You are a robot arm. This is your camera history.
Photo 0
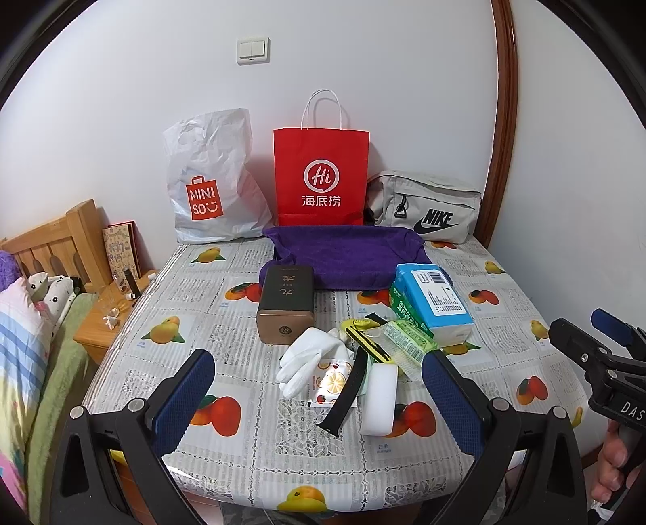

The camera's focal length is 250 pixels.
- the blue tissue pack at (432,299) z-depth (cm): 36.5
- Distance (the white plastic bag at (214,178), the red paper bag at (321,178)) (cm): 25.3
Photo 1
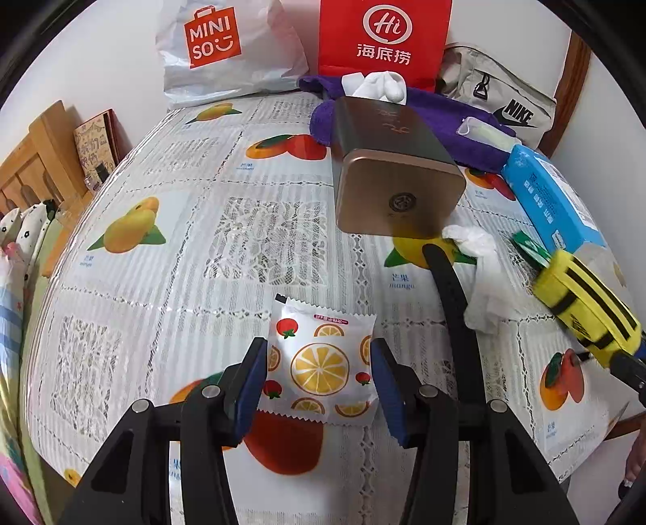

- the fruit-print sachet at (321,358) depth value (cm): 11.9
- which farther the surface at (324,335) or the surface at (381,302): surface at (381,302)
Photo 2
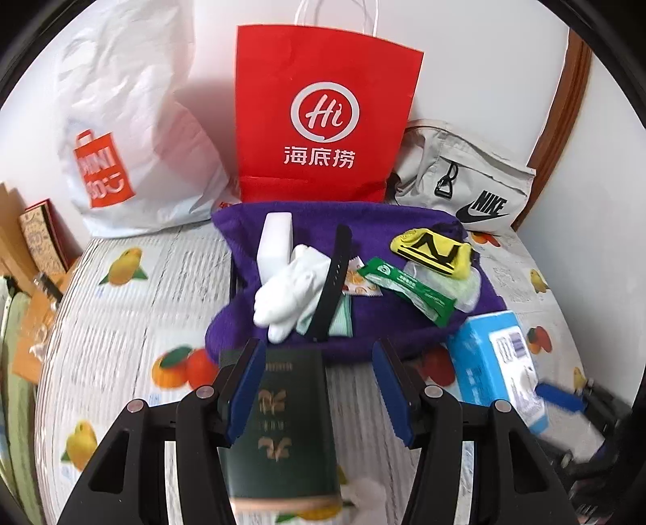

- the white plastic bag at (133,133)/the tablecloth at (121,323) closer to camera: white plastic bag
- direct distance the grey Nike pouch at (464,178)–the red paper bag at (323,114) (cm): 25.2
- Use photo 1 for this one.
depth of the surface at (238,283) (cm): 14.5
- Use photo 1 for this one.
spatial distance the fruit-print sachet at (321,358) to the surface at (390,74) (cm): 28.8
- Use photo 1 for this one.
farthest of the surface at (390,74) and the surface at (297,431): surface at (390,74)
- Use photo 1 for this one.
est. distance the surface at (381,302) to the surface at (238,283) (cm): 8.6
